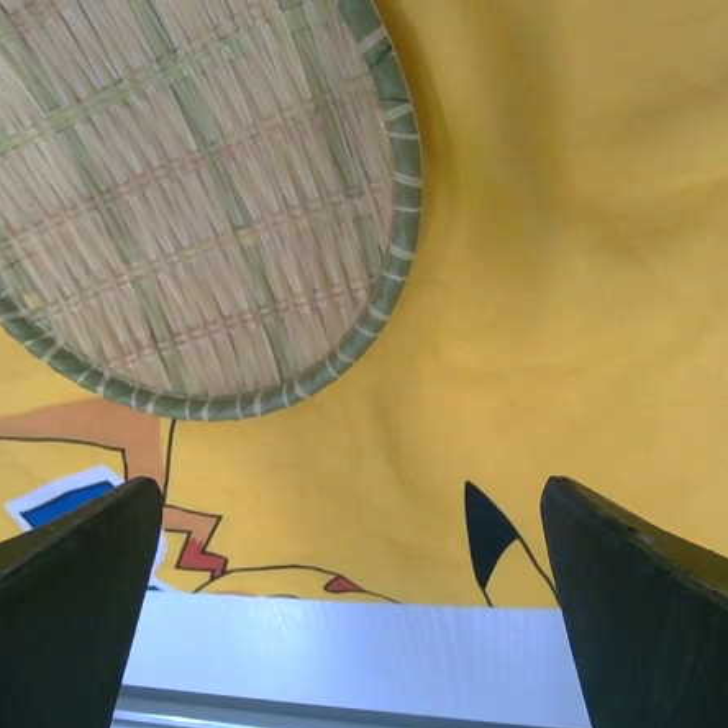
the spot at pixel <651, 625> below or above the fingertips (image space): below
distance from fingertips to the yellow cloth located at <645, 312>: 12.5 centimeters
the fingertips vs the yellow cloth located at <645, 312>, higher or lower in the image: lower
